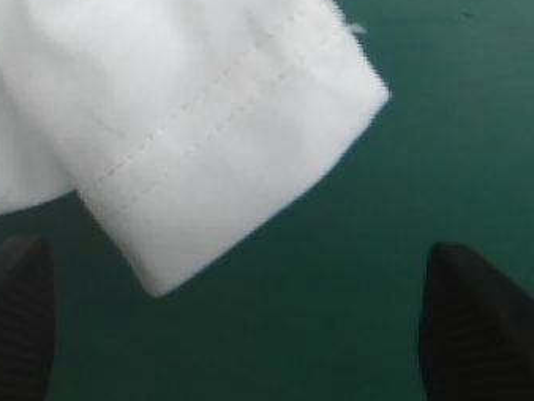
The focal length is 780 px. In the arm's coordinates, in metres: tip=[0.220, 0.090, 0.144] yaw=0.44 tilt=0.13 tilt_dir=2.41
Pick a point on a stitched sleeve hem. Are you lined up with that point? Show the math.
Stitched sleeve hem: pixel (247, 144)
Going straight down, the gripper lands at: (240, 252)
Gap right in the picture ≈ 0.001 m
Gap up in the picture ≈ 0.018 m
Picture right, in the arm's axes = (cos(yaw), sin(yaw)) = (cos(0.44), sin(0.44)) = (0.905, 0.426)
Picture up, in the arm's axes = (-sin(yaw), cos(yaw)) = (-0.426, 0.905)
Move = gap right × picture right + gap up × picture up = 0.001 × (0.905, 0.426) + 0.018 × (-0.426, 0.905) = (-0.007, 0.017) m
Goal = tip + move = (0.220, 0.090) + (-0.007, 0.017) = (0.213, 0.107) m
Distance to move = √((-0.007)² + 0.017²) = 0.018 m
Lined up (within 0.02 m)? 0.018 < 0.02, so yes
